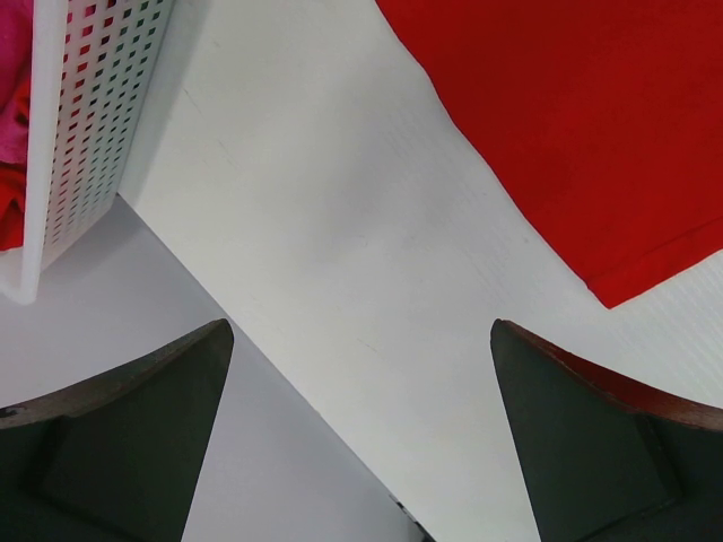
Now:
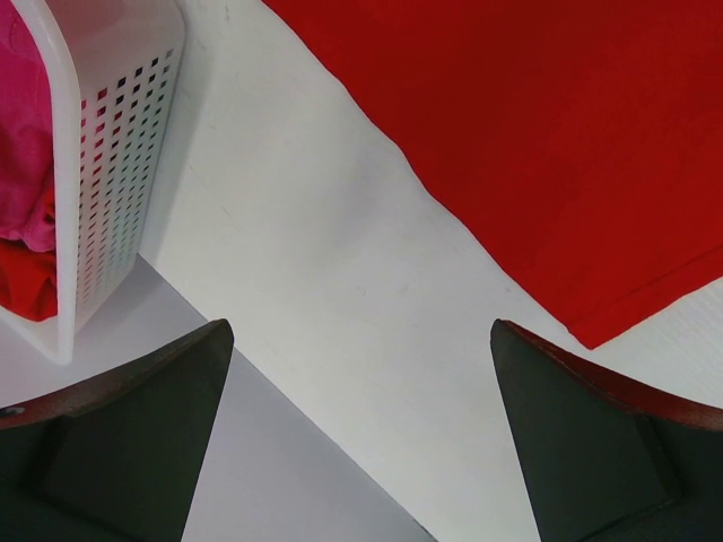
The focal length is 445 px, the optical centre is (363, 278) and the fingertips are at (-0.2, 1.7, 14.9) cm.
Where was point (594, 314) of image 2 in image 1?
[617, 270]
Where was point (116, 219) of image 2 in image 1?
[95, 152]
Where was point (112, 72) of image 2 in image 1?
out of view
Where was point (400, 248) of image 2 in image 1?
[412, 191]
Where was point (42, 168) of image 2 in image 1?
[18, 59]
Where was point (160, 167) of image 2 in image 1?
[151, 91]
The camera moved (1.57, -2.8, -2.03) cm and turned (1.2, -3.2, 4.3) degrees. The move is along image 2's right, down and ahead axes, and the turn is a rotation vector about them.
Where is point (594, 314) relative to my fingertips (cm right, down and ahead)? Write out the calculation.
In image 1: (617, 270)
Lens distortion: small
Corrected for the turn = (617, 270) rotated by (-1.2, 3.2, -4.3) degrees = (650, 259)
Parallax in x = 650 - 594 = 56 px
Pixels from centre = 650 - 363 = 287 px
Depth = (focal length × move right - pixels from centre × move ahead) / parallax = (445 × 1.57 - 287 × (-2.03)) / 56 = (698.65 - (-582.61)) / 56 = 1281.26 / 56 = 22.9 cm
Right of the camera = (x - centre x) × depth / focal length = (594 - 363) × 22.9 / 445 = 11.9 cm
Down from the camera = (y - centre y) × depth / focal length = (314 - 278) × 22.9 / 445 = 1.9 cm
Offset = (right, down, depth) - fingertips = (11.9, 1.9, 22.9) - (-0.2, 1.7, 14.9) = (12.1, 0.2, 8.0) cm
Between the fingers? no
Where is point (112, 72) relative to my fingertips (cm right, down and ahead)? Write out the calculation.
In image 1: out of view, so can't triangulate
Estimated depth ≈ 20.1 cm
Right of the camera ≈ -11.5 cm
Down from the camera ≈ -9.4 cm
Offset = (right, down, depth) - fingertips = (-11.5, -9.4, 20.1) - (-0.2, 1.7, 14.9) = (-11.3, -11.1, 5.2) cm
Between the fingers? no
